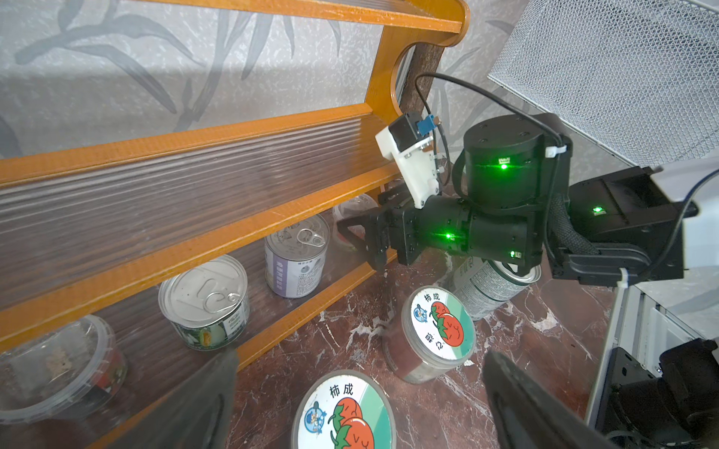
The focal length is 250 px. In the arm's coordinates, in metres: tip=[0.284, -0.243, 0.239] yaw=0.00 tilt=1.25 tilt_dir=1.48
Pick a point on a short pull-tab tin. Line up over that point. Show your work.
Short pull-tab tin: at (308, 237)
Going straight down, the gripper lands at: (310, 425)
Gap right in the image ≈ -0.025 m
Gap up in the image ≈ 0.162 m
Image right, in the arm's axes = (cos(yaw), sin(yaw)) = (cos(0.00), sin(0.00)) = (1.000, 0.000)
Image up, in the arm's axes = (-sin(yaw), cos(yaw)) = (0.000, 1.000)
Move = gap right × image right + gap up × image up = -0.025 × (1.000, 0.000) + 0.162 × (0.000, 1.000) = (-0.025, 0.162) m
Goal = tip + move = (0.284, -0.243) + (-0.025, 0.162) = (0.259, -0.081) m
Distance to move = √((-0.025)² + 0.162²) = 0.164 m
Lined up already (within 0.02 m)? 0.164 ≥ 0.02, so no
